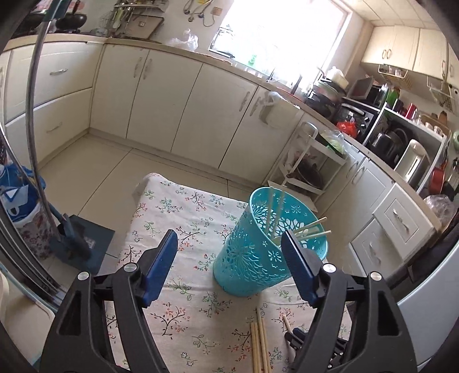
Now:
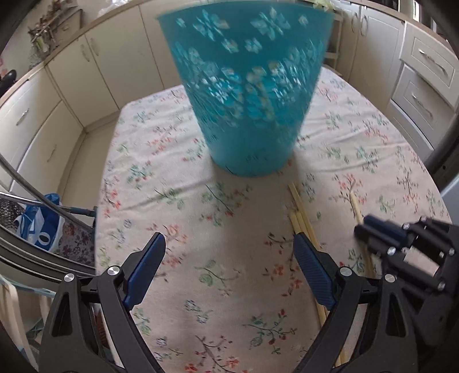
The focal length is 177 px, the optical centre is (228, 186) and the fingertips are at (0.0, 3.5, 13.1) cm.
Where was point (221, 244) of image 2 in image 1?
[209, 327]
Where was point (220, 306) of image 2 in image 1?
[201, 359]
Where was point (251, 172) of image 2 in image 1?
[236, 294]
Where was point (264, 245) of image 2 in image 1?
[231, 334]
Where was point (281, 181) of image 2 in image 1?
[249, 303]
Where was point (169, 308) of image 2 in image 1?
[170, 354]
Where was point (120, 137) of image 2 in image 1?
[148, 213]
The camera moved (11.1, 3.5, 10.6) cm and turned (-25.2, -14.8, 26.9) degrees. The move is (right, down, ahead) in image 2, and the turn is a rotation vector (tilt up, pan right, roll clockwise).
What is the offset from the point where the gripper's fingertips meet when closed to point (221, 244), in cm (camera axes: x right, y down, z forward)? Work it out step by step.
In image 1: (209, 327)
Lens distortion: too large to triangulate
Depth by eye ≈ 14.8 cm
Right of the camera ≈ -0.6 cm
Down from the camera ≈ 5.0 cm
From the fingertips = (right, down, depth) − fingertips = (-0.6, 5.0, 14.8) − (0.0, 3.5, 13.1) = (-0.6, 1.5, 1.7) cm
Between the fingers? no
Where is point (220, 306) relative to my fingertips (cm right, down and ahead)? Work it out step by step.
In image 1: (201, 359)
Lens distortion: too large to triangulate
Depth by eye ≈ 11.8 cm
Right of the camera ≈ -0.6 cm
Down from the camera ≈ 9.7 cm
From the fingertips = (right, down, depth) − fingertips = (-0.6, 9.7, 11.8) − (0.0, 3.5, 13.1) = (-0.6, 6.2, -1.3) cm
Between the fingers? no
